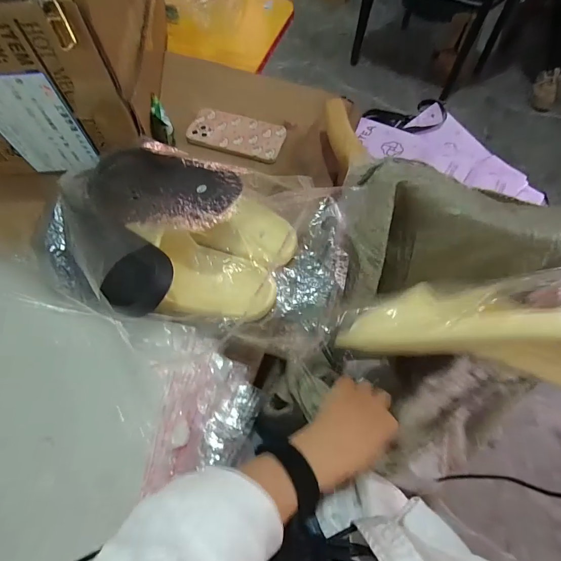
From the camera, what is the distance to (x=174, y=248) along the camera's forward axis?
444mm

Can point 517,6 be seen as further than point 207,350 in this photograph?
Yes

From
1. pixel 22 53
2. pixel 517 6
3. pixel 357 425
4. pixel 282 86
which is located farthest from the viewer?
pixel 517 6

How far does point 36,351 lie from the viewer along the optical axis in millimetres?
394

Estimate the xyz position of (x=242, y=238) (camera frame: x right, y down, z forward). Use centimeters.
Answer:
(-5.4, -6.0, 49.3)

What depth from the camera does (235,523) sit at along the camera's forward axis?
23.9 centimetres

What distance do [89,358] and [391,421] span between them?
342 millimetres

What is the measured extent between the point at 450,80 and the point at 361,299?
4.496ft

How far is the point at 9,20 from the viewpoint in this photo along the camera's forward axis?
13.97 inches

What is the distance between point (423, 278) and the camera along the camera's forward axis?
499mm

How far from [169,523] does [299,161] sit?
0.51 metres

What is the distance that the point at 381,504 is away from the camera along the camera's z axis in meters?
0.37

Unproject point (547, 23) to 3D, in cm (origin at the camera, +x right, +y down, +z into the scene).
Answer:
(109.6, -105.8, 142.2)

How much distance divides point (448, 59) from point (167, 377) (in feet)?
5.42

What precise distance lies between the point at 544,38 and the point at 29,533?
2149 mm

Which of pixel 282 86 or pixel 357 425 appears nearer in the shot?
pixel 357 425

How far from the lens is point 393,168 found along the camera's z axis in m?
0.47

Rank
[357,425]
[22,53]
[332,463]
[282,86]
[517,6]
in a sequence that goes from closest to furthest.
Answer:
1. [332,463]
2. [357,425]
3. [22,53]
4. [282,86]
5. [517,6]

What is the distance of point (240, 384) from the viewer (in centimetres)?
42.4

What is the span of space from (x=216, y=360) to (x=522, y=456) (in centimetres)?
97.1

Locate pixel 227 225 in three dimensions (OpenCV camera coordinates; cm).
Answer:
(-7.3, -7.6, 48.0)

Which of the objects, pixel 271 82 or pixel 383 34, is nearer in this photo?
pixel 271 82

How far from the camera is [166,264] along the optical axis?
400 millimetres
